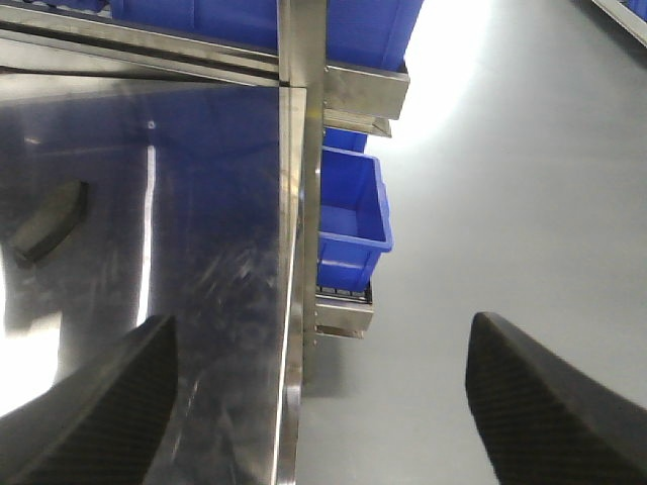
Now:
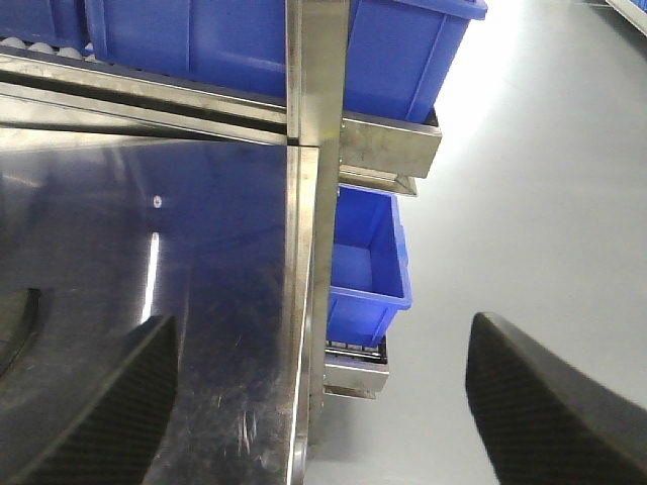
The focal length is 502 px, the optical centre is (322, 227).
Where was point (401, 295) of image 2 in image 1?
[384, 239]
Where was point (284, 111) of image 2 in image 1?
[276, 60]
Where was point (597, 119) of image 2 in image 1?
[569, 99]
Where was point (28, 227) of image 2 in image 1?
[70, 143]
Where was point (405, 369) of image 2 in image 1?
[390, 318]
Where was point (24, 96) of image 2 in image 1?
[55, 46]
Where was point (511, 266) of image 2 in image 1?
[486, 229]
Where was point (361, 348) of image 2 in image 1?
[349, 292]
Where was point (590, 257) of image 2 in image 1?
[560, 220]
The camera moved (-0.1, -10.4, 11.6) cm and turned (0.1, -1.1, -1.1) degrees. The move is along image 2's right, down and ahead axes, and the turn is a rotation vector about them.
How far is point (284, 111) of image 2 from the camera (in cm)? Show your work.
In image 1: (276, 60)
Lens distortion: small
Without the rotation = (276, 60) rotated by (-0.1, 1.1, 1.1) degrees = (289, 60)
Shift in y = 60 - 111 = -51 px
Pixels from centre = 60 - 227 = -167 px
Depth = (focal length * move down - pixels from centre * move ahead) / shift = (502 * (-10.4) - (-167) * 11.6) / (-51) = (-5220.8 - (-1937.2)) / (-51) = -3283.6 / (-51) = 64.4 cm
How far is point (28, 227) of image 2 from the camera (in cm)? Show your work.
In image 1: (70, 143)
Lens distortion: small
Without the rotation = (70, 143) rotated by (-0.1, 1.1, 1.1) degrees = (84, 140)
Shift in y = 140 - 227 = -87 px
Pixels from centre = 140 - 227 = -87 px
Depth = (focal length * move down - pixels from centre * move ahead) / shift = (502 * (-10.4) - (-87) * 11.6) / (-87) = (-5220.8 - (-1009.2)) / (-87) = -4211.6 / (-87) = 48.4 cm
